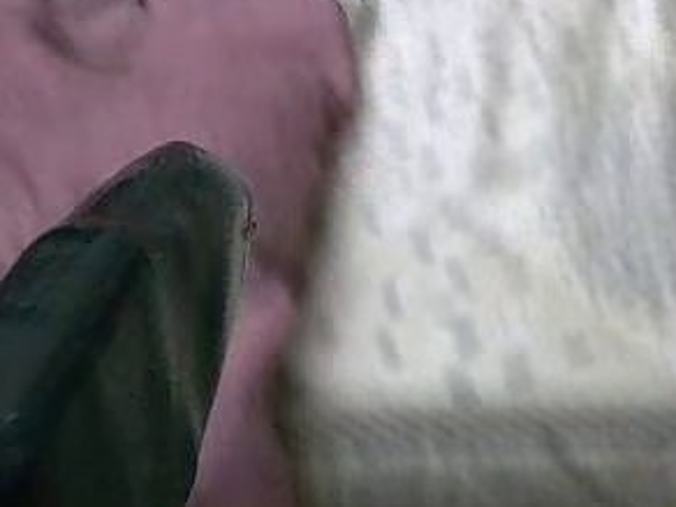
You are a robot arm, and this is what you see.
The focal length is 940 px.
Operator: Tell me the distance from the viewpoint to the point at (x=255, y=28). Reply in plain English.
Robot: The point at (x=255, y=28) has a depth from the camera of 34.4cm.
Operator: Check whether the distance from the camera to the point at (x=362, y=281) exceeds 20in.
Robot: No
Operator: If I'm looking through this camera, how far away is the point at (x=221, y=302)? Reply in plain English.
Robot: The z-distance from the camera to the point at (x=221, y=302) is 9.8cm.
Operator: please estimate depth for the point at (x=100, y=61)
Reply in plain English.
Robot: The estimated depth of the point at (x=100, y=61) from the camera is 33.3cm.
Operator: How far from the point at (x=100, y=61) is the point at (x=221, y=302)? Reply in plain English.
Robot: The straight-line distance between the point at (x=221, y=302) and the point at (x=100, y=61) is 25.5cm.
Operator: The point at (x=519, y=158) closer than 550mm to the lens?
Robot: Yes
